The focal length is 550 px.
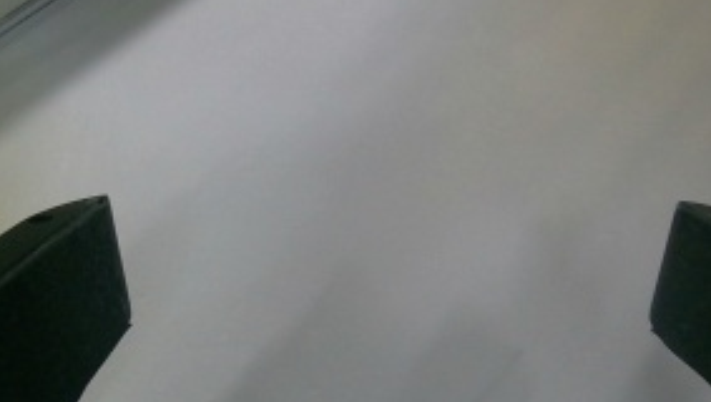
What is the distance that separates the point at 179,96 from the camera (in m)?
0.176

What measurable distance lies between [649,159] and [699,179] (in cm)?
1.3

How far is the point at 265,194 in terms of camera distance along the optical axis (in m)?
0.154

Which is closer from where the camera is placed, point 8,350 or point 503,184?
point 8,350

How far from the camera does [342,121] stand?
16.4 cm

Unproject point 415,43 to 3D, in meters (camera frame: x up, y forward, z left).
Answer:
(0.050, 0.177, -0.019)

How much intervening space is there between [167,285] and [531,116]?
0.111 m

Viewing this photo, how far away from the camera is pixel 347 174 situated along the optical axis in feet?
0.506

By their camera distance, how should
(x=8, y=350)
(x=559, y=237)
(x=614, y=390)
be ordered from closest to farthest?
(x=8, y=350) → (x=614, y=390) → (x=559, y=237)

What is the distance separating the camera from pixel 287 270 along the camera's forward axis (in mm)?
141

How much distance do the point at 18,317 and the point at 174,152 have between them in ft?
0.338

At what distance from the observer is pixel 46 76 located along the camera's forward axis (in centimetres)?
18.7

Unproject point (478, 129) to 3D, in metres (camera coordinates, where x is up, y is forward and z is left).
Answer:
(0.020, 0.158, -0.035)

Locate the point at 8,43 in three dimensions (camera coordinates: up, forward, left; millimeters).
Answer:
(56, 197, 125)

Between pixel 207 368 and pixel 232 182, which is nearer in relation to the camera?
pixel 207 368

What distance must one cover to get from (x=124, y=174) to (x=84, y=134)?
24 millimetres

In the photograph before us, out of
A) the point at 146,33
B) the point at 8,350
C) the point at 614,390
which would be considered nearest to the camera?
the point at 8,350

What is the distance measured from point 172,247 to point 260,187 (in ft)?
0.096

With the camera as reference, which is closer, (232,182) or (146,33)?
(232,182)

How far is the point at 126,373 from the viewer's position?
131 mm

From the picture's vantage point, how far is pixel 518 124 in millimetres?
158

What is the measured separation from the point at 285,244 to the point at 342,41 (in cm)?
7.5

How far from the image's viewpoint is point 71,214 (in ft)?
0.271
